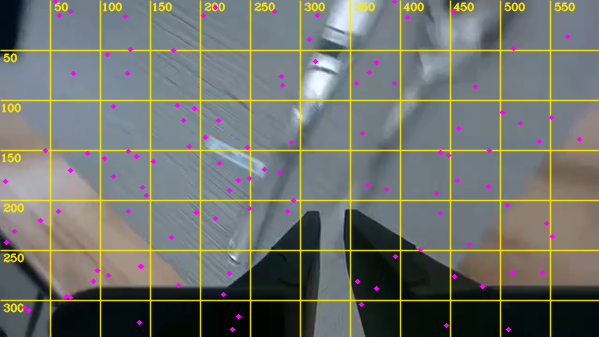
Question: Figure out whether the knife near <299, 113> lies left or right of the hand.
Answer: left

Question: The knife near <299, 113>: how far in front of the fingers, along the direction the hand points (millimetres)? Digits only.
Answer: 85

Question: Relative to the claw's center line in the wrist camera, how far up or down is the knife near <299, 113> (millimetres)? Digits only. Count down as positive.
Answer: -25

